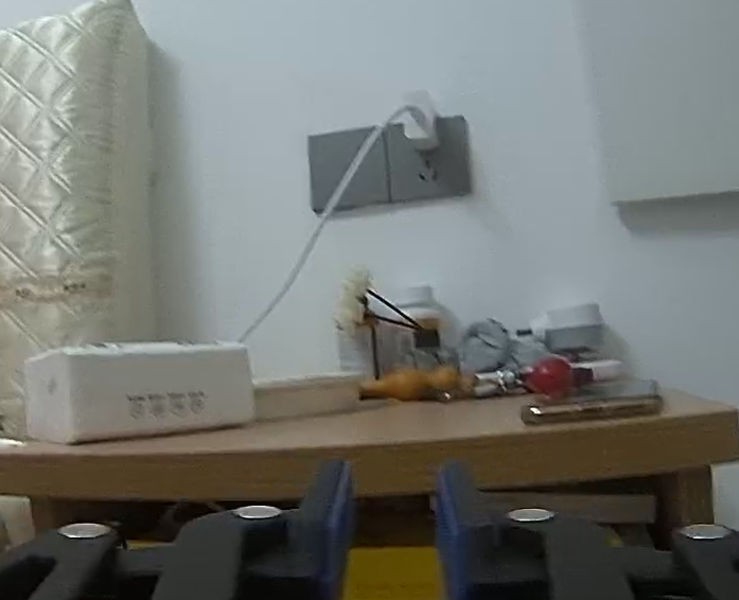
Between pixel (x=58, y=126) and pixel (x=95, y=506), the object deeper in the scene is pixel (x=58, y=126).
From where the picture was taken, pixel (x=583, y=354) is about 74.8 cm away.
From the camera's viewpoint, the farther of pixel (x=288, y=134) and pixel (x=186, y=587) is pixel (x=288, y=134).
